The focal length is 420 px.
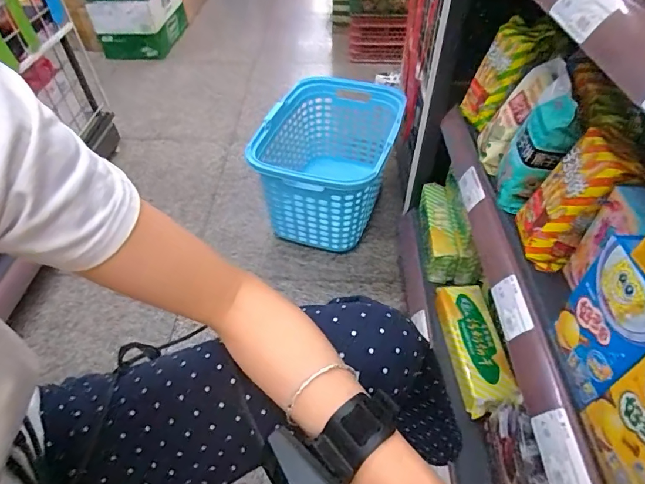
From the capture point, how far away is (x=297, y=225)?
1.018 metres

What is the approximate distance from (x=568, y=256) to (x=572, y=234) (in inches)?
1.64

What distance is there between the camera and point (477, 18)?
0.765 m

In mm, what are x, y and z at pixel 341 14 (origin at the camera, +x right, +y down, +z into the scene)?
(95, -1116, 2063)

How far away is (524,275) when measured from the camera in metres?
0.519

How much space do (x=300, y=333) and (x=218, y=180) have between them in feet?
3.549

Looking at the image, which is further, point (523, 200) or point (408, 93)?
point (408, 93)

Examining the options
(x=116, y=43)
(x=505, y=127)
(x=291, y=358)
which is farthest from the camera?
(x=116, y=43)

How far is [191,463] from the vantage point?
0.372m

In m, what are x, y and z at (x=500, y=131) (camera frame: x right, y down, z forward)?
(0.262, -0.162, 0.617)

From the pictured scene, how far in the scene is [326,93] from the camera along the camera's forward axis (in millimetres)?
1209

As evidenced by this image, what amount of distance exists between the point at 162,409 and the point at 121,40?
6.463ft

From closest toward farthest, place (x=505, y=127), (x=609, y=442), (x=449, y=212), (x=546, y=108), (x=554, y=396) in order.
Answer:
(x=609, y=442) < (x=554, y=396) < (x=546, y=108) < (x=505, y=127) < (x=449, y=212)

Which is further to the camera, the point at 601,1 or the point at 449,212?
the point at 449,212

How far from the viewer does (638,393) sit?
0.322 meters

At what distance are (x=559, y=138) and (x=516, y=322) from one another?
221 mm

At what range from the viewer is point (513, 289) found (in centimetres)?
51.3

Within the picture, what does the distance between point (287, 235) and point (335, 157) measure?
1.210 feet

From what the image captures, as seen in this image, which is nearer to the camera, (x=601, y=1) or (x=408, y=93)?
(x=601, y=1)

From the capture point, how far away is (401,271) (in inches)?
40.71

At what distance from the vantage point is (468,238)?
0.806 metres

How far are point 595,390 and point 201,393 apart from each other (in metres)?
0.349

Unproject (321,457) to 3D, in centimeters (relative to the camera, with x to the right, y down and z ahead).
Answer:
(-0.1, 14.5, 28.2)
